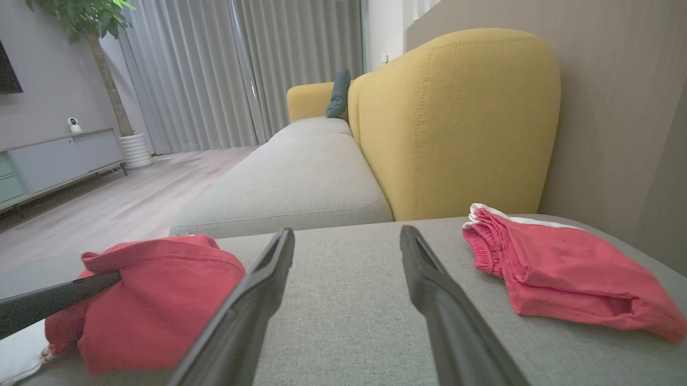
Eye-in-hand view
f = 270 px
What's the depth to the spot at (x=575, y=68)? Answer in cm.

48.0

Depth of the spot at (x=195, y=132) from the viewer? Answer in cm.

366.7

From the camera, how far is the spot at (x=290, y=304)? Answer in cm.

27.9

In this photo, does the spot at (x=351, y=16) lie less than 200 centimetres from the point the shot was taken from?

nope

